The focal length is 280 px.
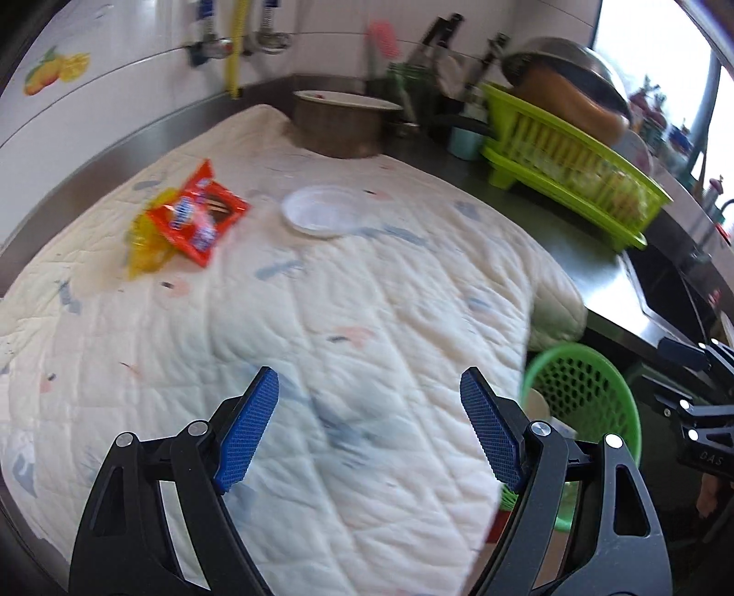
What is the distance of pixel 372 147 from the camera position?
423mm

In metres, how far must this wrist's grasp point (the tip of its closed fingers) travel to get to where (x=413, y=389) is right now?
0.087

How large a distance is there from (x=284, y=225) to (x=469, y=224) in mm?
225

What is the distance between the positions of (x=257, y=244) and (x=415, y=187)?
0.240 m

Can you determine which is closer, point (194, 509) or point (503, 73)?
point (194, 509)

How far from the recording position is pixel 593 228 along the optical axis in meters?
0.456

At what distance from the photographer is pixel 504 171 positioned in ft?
1.412

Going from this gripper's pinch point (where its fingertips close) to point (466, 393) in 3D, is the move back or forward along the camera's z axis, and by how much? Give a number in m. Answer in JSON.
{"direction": "back", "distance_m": 0.023}

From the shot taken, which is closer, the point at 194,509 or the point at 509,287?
the point at 194,509

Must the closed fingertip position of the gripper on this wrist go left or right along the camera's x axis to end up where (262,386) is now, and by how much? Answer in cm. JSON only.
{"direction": "left", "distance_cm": 4.1}

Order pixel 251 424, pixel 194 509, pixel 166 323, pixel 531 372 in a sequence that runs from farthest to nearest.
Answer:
pixel 531 372 > pixel 166 323 > pixel 251 424 > pixel 194 509

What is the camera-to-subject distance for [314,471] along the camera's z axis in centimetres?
15.8

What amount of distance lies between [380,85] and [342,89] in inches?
3.24

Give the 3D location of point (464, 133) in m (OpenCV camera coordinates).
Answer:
(0.193, -0.330, 0.482)

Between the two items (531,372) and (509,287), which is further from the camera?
(531,372)

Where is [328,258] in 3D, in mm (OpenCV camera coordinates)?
(-41, -38, 276)

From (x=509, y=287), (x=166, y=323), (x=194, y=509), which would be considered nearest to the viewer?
(x=194, y=509)

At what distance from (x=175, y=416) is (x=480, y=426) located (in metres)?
0.202

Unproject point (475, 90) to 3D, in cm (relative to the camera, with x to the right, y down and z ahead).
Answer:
(21.0, -40.9, 42.1)

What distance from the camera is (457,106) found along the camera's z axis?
0.492 meters

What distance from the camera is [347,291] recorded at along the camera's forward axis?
25.3cm

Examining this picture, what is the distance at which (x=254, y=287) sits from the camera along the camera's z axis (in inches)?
9.58

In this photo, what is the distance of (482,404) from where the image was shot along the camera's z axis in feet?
0.297

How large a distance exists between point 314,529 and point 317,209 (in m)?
0.316

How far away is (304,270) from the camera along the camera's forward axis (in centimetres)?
26.3

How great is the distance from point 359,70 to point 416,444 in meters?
0.642

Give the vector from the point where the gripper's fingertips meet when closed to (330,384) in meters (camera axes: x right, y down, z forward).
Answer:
(-0.028, 0.029, 0.067)
